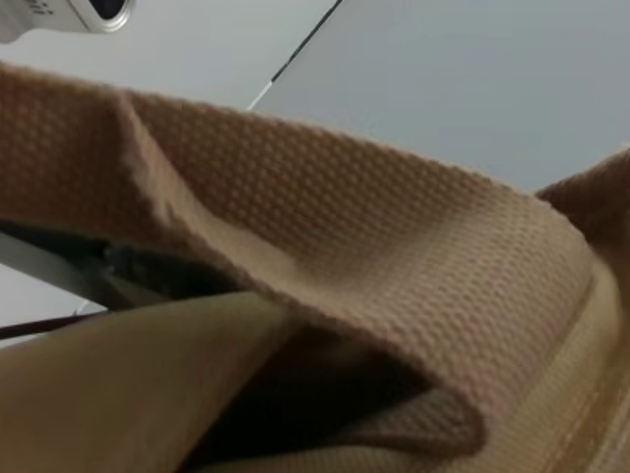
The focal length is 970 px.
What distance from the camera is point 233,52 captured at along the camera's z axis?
0.891 m

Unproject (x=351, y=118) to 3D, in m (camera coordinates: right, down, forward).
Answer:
(0.032, -0.106, 0.872)

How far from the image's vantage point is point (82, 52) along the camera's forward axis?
79.5 cm

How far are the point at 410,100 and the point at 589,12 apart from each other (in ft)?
0.565

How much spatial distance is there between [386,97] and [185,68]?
179 millimetres

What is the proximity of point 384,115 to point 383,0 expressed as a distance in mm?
144

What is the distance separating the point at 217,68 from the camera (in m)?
0.885

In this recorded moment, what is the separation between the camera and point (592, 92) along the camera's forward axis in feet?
2.540

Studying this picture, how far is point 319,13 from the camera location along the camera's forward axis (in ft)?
3.097

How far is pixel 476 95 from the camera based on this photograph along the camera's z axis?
82.4 cm

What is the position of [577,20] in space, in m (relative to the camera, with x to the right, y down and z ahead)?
(0.227, -0.187, 0.820)

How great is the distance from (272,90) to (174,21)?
12.6 cm

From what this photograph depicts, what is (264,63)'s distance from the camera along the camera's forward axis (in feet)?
3.009

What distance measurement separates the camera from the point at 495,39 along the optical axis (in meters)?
0.848

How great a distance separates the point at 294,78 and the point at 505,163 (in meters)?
0.247

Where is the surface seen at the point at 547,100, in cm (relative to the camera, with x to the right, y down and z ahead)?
(19.2, -11.2, 79.0)

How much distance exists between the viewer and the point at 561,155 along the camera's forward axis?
29.80 inches
